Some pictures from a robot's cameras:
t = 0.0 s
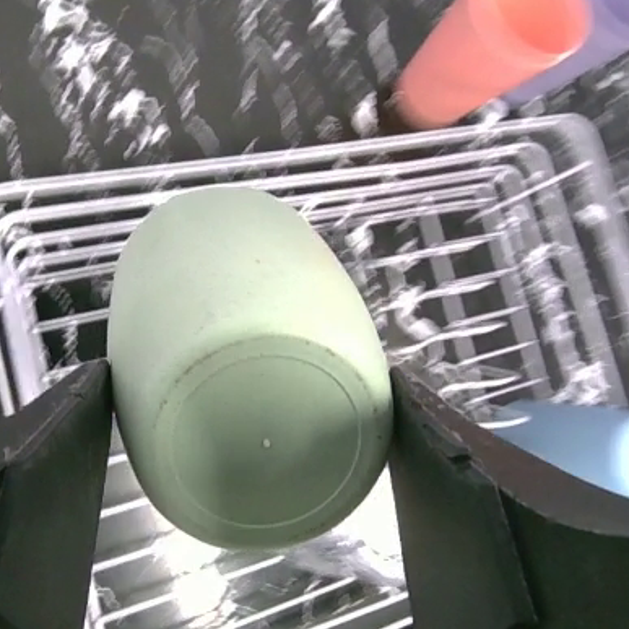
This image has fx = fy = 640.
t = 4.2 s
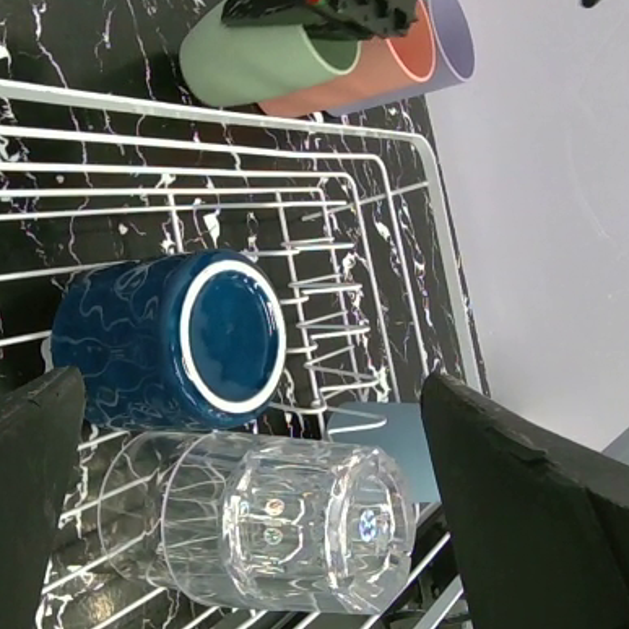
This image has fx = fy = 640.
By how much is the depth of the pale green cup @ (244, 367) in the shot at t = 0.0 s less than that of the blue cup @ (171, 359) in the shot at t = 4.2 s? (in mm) 145 mm
